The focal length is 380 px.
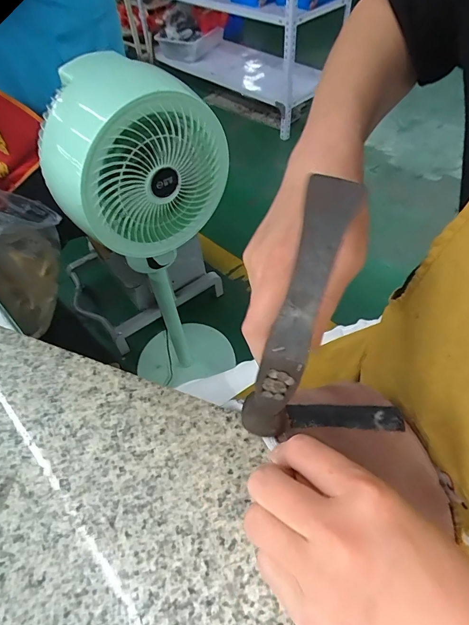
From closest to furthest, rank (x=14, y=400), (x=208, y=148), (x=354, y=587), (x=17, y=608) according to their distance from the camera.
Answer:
(x=354, y=587)
(x=17, y=608)
(x=14, y=400)
(x=208, y=148)

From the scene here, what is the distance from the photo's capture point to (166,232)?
1.916ft

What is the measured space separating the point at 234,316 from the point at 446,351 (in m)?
1.189

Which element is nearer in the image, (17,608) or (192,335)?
(17,608)

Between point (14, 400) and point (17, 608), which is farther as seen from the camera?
point (14, 400)

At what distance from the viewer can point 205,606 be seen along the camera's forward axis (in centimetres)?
19.0

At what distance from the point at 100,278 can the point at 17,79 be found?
805 millimetres

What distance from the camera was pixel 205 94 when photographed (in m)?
2.369

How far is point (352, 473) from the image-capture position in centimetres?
16.4

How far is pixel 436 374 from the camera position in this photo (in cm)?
21.0

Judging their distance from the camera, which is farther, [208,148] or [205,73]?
[205,73]

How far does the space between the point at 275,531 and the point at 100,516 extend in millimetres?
111

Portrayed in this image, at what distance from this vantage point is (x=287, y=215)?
0.200m

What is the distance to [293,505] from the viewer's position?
0.163m

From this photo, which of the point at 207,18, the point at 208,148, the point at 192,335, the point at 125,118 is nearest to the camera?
the point at 125,118

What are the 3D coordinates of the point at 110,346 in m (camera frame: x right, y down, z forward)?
(-0.423, 0.115, 1.283)

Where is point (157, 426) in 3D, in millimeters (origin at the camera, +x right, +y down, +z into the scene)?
(-51, 76, 250)

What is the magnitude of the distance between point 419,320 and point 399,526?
122 millimetres

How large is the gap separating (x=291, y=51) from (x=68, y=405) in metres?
2.053

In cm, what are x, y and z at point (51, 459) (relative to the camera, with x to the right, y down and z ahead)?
(-11.6, 9.3, 23.9)

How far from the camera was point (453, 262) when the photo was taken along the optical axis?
189 mm

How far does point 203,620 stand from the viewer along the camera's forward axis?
7.33 inches

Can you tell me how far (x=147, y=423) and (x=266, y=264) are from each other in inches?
5.40
